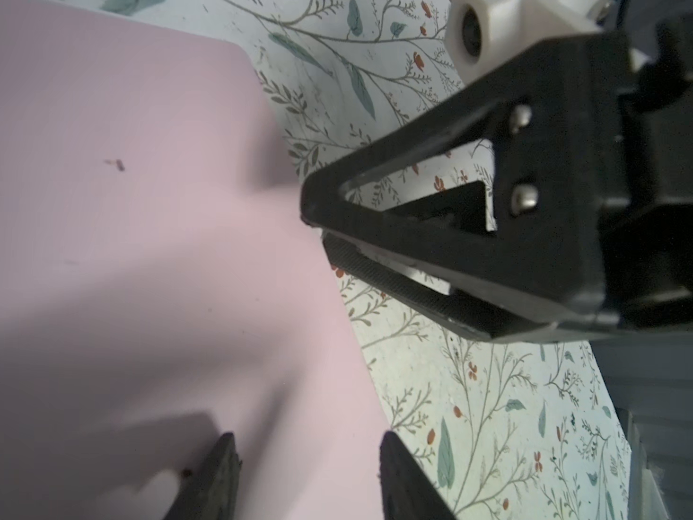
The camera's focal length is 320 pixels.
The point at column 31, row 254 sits 0.08 meters from the camera.
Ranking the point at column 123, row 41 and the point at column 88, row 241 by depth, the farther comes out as the point at column 123, row 41.
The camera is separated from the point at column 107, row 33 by 0.10 meters.
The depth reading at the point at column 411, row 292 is 0.14 meters.
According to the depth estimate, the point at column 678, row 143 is 0.08 meters from the camera.
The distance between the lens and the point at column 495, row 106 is 0.09 meters.
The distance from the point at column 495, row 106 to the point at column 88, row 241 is 0.12 meters.
